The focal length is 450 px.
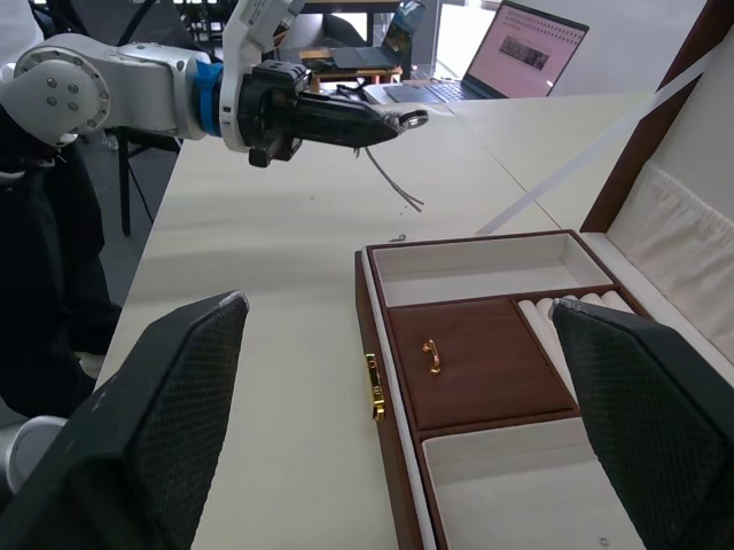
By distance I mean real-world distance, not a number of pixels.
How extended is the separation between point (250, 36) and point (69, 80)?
0.12m

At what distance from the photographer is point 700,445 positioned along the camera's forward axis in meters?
0.06

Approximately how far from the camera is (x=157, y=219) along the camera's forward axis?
1.442 feet

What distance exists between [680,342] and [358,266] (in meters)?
0.25

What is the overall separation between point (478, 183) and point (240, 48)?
0.30 metres

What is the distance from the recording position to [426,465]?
18.9 cm

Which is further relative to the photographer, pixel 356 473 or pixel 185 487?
pixel 356 473

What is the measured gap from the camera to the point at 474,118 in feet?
2.18

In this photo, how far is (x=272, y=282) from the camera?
0.36 metres

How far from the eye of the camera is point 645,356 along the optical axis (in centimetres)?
7.1

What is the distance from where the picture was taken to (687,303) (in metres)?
0.26

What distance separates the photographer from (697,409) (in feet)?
0.20

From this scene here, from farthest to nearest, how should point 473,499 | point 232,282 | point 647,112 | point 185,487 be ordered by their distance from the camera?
point 232,282 > point 647,112 > point 473,499 > point 185,487

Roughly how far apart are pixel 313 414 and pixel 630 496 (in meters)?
0.22

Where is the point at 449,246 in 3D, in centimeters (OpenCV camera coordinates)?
(5.9, -1.9, 31.4)

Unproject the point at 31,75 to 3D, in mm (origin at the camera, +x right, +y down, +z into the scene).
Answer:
(-208, -125, 276)

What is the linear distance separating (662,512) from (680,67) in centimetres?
29.7

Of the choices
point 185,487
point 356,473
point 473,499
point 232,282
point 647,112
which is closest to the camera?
point 185,487

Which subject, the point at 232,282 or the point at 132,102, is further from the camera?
the point at 232,282

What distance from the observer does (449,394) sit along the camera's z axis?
214mm

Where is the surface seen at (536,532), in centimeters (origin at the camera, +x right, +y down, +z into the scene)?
(6.8, 10.1, 17.4)

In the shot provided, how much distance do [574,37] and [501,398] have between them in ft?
3.29

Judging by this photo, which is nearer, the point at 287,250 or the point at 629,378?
the point at 629,378
